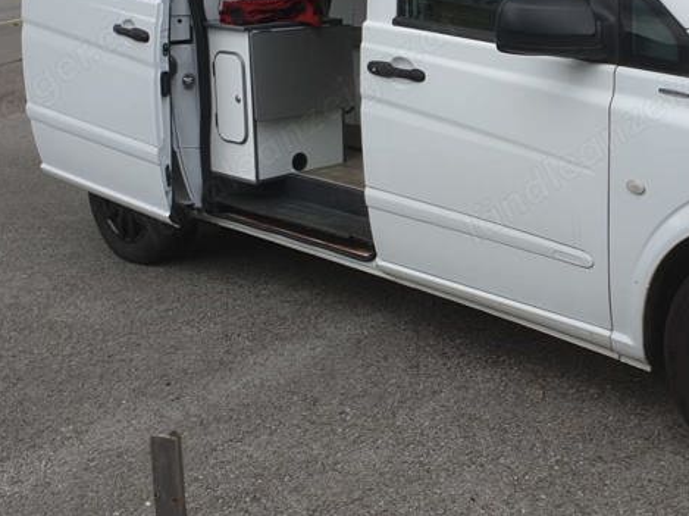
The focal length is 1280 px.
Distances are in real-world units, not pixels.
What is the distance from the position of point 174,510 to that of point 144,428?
69.2 inches

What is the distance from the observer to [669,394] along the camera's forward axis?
14.8ft

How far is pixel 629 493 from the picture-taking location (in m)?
3.84

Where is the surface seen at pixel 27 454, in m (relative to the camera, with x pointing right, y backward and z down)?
(-1.04, -4.45, 0.64)

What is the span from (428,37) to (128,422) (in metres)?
1.71

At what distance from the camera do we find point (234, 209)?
19.1 feet

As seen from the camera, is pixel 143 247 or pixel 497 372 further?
pixel 143 247

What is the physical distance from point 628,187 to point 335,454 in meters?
1.30

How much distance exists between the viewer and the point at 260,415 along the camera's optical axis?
4.63m

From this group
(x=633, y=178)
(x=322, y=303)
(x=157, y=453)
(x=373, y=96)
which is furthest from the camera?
(x=322, y=303)

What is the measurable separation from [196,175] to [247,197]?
0.25 metres

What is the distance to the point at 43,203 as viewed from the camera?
8.09 meters

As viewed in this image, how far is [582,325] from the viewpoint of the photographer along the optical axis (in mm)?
4157

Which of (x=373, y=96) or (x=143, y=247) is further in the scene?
(x=143, y=247)

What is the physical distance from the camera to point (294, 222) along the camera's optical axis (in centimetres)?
549

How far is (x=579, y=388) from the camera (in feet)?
15.3

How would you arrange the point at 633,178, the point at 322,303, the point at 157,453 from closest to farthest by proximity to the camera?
the point at 157,453, the point at 633,178, the point at 322,303

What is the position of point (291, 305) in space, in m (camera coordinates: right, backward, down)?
(-0.23, -5.81, 0.21)

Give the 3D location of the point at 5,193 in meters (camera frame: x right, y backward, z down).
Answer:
(-2.14, -8.41, -0.42)

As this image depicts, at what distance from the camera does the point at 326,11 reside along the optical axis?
6.54 metres

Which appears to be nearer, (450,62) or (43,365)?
(450,62)

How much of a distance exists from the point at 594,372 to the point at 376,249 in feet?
3.11

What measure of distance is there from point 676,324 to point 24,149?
7164 mm
